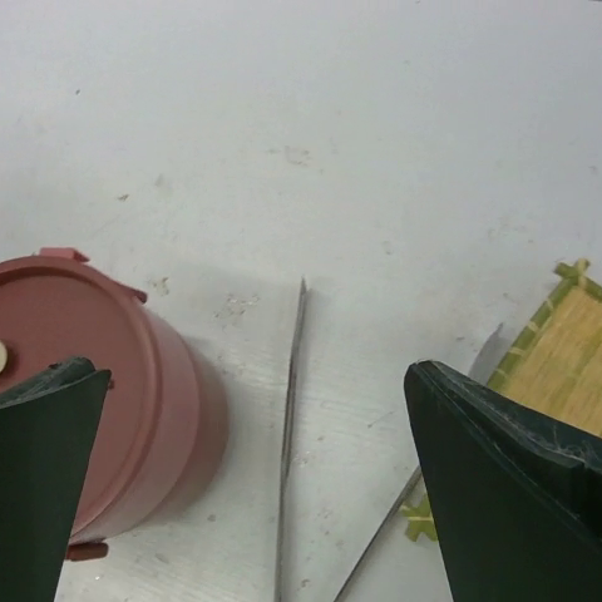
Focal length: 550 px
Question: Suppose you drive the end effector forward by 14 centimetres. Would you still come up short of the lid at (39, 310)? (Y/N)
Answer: N

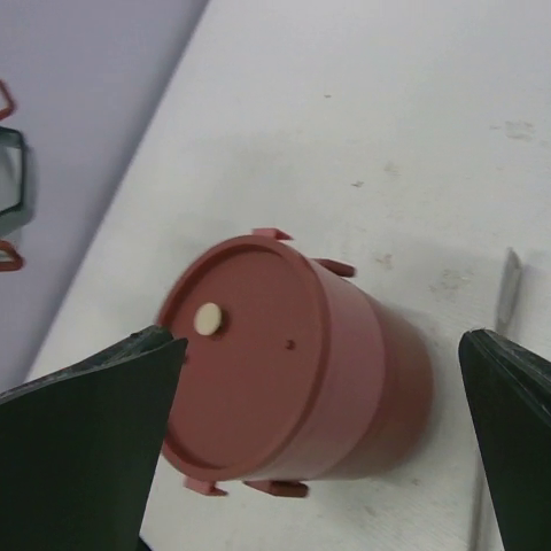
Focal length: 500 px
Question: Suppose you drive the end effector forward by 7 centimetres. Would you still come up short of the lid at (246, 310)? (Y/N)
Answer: Y

